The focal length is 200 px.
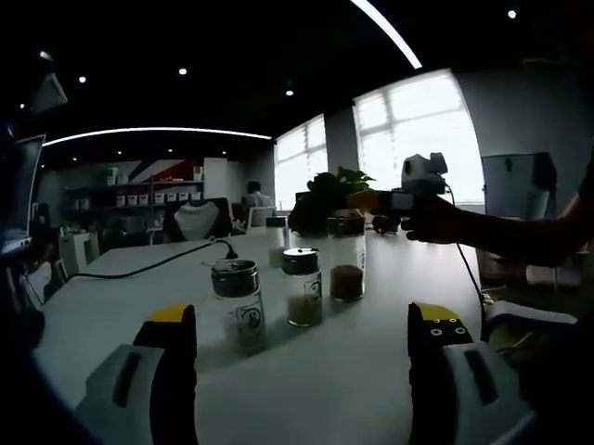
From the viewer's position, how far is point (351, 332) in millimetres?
185

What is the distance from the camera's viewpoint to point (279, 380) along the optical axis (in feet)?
0.387

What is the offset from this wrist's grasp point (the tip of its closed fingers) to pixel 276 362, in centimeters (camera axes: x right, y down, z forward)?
(-2.2, 7.8, 1.8)

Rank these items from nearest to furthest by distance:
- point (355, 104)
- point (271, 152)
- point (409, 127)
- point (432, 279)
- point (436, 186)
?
point (436, 186)
point (432, 279)
point (409, 127)
point (355, 104)
point (271, 152)

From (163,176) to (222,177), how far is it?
1659mm

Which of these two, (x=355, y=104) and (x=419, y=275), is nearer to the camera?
(x=419, y=275)

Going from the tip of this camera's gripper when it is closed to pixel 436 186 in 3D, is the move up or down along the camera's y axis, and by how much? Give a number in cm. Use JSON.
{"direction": "up", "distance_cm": 10.5}

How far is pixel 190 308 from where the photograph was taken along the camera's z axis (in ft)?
0.306

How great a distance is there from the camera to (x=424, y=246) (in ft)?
1.869

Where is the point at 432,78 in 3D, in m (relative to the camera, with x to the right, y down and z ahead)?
(1.707, -1.888, 1.603)

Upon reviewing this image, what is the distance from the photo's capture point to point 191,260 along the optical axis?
534mm

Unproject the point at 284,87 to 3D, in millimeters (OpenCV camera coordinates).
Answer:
(-307, -2171, 2614)

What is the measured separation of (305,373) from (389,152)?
274.1 centimetres

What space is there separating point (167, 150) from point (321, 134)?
3946 mm

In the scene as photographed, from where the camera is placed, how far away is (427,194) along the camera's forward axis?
259 mm

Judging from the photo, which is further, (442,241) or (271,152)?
(271,152)

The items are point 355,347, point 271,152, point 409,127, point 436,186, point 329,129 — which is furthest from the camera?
point 271,152

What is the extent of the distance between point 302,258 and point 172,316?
14.6 centimetres

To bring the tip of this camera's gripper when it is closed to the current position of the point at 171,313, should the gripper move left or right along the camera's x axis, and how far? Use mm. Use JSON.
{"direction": "left", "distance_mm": 69}

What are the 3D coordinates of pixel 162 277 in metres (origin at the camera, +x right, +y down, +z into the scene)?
(-0.327, 0.131, 0.354)

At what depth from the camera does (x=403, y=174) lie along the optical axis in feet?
1.001

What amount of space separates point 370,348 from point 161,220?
4.880 m

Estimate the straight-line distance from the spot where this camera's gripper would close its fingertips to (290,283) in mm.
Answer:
84

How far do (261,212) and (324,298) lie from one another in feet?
7.834

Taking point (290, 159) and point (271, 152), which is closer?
point (290, 159)

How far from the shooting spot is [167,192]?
12.886ft

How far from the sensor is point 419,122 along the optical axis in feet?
6.355
